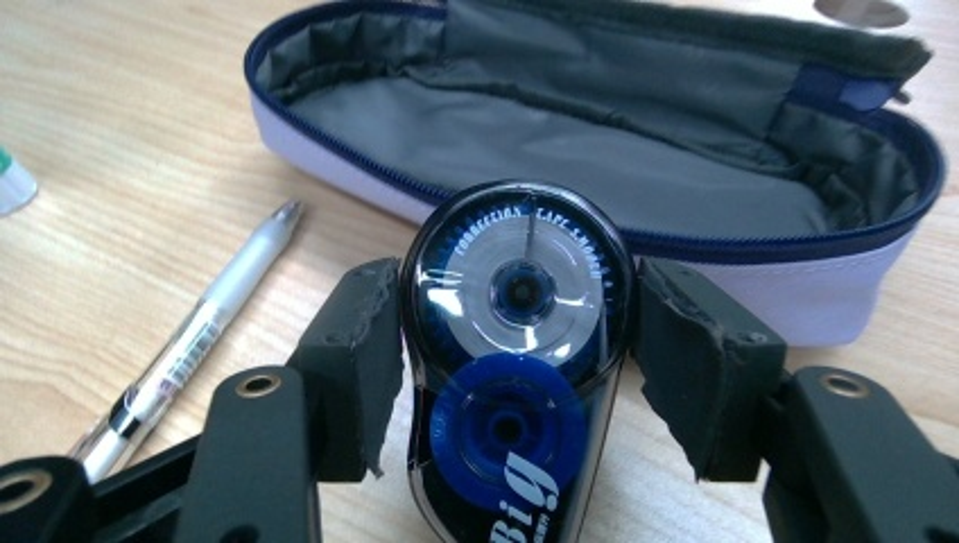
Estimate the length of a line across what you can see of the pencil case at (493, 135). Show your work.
Actual size ≈ 19.4 cm
Opposite edges: (253, 99), (930, 203)
Size in the image = sqrt((930 - 253)^2 + (203 - 99)^2) = 685 px
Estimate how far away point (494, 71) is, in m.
0.23
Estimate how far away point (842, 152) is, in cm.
16.8
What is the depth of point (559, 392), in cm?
8.0
